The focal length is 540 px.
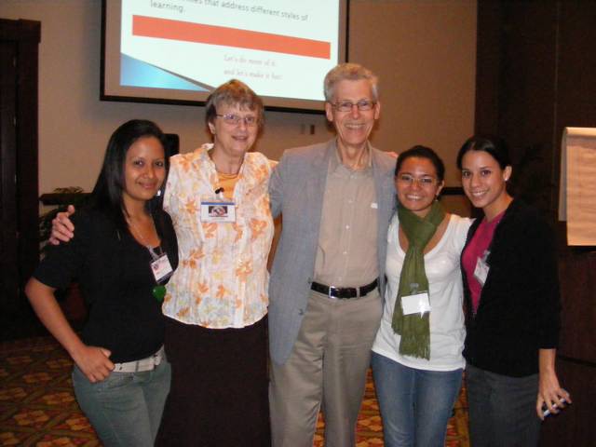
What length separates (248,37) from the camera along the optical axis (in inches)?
207

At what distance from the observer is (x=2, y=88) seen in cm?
468

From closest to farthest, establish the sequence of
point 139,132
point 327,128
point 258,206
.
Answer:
point 139,132
point 258,206
point 327,128

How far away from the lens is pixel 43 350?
4.43 meters

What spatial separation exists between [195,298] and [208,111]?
0.72m

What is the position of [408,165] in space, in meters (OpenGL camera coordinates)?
(0.44, 0.23, -2.18)

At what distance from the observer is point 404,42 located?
6.76 meters

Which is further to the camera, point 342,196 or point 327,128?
point 327,128

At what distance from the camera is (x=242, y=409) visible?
6.97 feet

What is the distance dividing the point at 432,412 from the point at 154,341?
1.08 metres

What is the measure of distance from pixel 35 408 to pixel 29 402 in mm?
114

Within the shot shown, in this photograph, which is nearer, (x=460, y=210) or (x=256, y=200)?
(x=256, y=200)

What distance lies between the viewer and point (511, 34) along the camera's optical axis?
722cm

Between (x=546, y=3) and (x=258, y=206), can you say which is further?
(x=546, y=3)

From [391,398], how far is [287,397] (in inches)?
17.1

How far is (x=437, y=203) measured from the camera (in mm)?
2223

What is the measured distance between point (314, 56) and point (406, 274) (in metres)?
4.07

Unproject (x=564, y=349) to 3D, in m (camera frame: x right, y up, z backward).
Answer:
(1.10, -0.52, -2.24)

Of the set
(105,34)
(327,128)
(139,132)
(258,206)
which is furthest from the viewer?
(327,128)

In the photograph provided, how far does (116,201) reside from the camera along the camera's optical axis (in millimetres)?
1715

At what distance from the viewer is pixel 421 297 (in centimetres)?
206

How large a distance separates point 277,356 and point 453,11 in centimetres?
630

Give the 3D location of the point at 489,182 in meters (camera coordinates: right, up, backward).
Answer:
(0.69, 0.15, -1.95)
